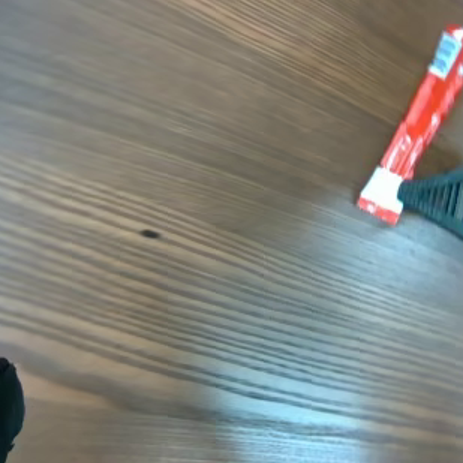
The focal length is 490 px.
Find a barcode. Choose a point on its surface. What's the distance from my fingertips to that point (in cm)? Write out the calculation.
Where the fingertips would meet: at (259, 383), depth: about 9.5 cm
Barcode: at (448, 50), depth: about 36.9 cm
Forward = object depth - fingertip depth = 36.9 - 9.5 = 27.4 cm
Right of the fingertips: about 14.1 cm
Down from the fingertips: about -15.6 cm
Straight-line distance = sqrt(forward^2 + right^2 + down^2) = sqrt(27.4^2 + 14.1^2 + (-15.6)^2) = 34.5 cm
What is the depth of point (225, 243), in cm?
34.6
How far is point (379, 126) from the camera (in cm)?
36.9
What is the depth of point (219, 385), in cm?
37.2
